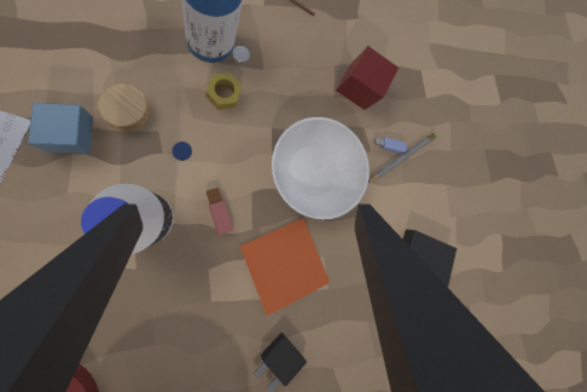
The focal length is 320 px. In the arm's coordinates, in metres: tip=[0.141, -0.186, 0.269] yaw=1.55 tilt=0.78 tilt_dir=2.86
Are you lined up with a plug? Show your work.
Plug: pixel (218, 212)
Going straight down, the gripper lands at: (218, 217)
Offset right in the picture: about 0.000 m
Offset up in the picture: about 0.006 m
Picture right, in the arm's axes = (cos(yaw), sin(yaw)) = (cos(1.55), sin(1.55)) = (0.021, 1.000)
Picture up, in the arm's axes = (-sin(yaw), cos(yaw)) = (-1.000, 0.021)
Move = offset right * picture right + offset up * picture up = 0.000 * (0.021, 1.000) + 0.006 * (-1.000, 0.021) = (-0.006, 0.000) m
Target = tip + move = (0.141, -0.186) + (-0.006, 0.000) = (0.135, -0.186) m
Distance to move = sqrt((-0.006)^2 + 0.000^2) = 0.006 m
Lined up (within 0.02 m)? 0.006 < 0.02, so yes
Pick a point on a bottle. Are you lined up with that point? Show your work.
Bottle: pixel (145, 207)
Going straight down, the gripper lands at: (218, 217)
Offset right in the picture: about -0.061 m
Offset up in the picture: about 0.008 m
Picture right, in the arm's axes = (cos(yaw), sin(yaw)) = (cos(1.55), sin(1.55)) = (0.021, 1.000)
Picture up, in the arm's axes = (-sin(yaw), cos(yaw)) = (-1.000, 0.021)
Move = offset right * picture right + offset up * picture up = -0.061 * (0.021, 1.000) + 0.008 * (-1.000, 0.021) = (-0.009, -0.061) m
Target = tip + move = (0.141, -0.186) + (-0.009, -0.061) = (0.132, -0.247) m
Distance to move = sqrt((-0.009)^2 + (-0.061)^2) = 0.062 m
Lined up (within 0.02 m)? 0.062 >= 0.02, so no
